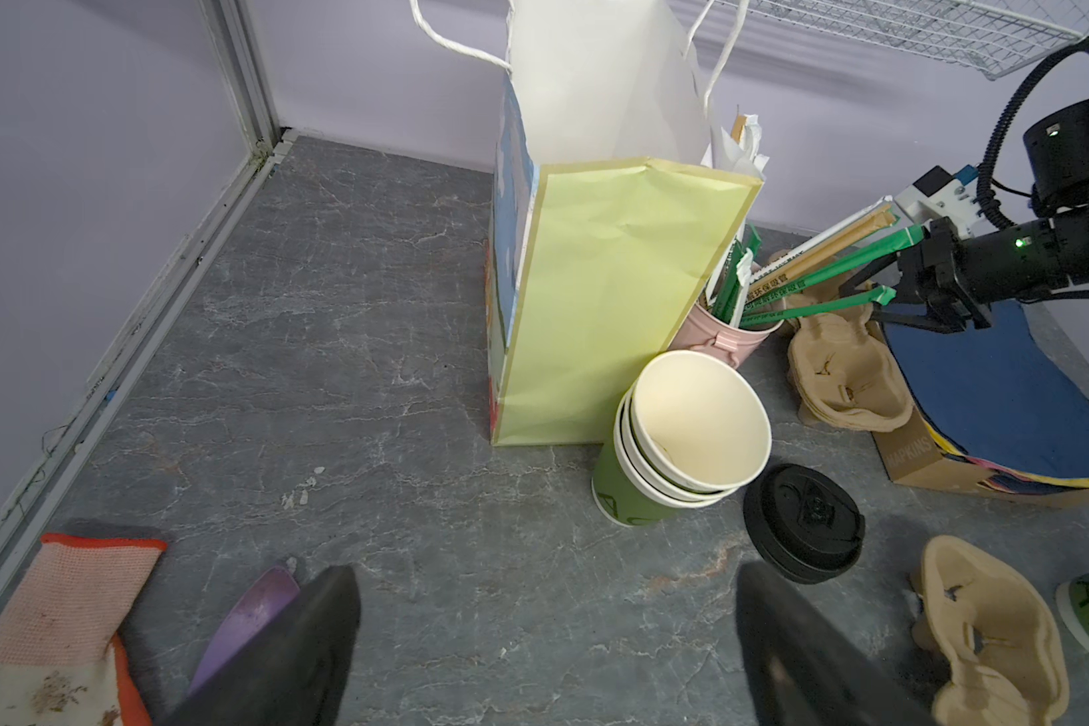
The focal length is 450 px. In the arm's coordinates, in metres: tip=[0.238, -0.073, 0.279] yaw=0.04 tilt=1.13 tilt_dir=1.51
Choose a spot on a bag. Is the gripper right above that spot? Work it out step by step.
Bag: pixel (625, 184)
Going straight down, the gripper lands at: (458, 676)
Offset right in the picture ≈ 0.045 m
Offset up in the picture ≈ 0.158 m
Picture right, in the arm's axes = (cos(yaw), sin(yaw)) = (cos(0.04), sin(0.04)) = (0.999, 0.040)
Picture up, in the arm's axes = (-sin(yaw), cos(yaw)) = (-0.040, 0.999)
Move = offset right × picture right + offset up × picture up = 0.045 × (0.999, 0.040) + 0.158 × (-0.040, 0.999) = (0.039, 0.160) m
New position = tip + move = (0.238, -0.073) + (0.039, 0.160) = (0.277, 0.087) m
Length of the move = √(0.039² + 0.160²) = 0.165 m
Lined up (within 0.02 m)? 0.165 ≥ 0.02, so no
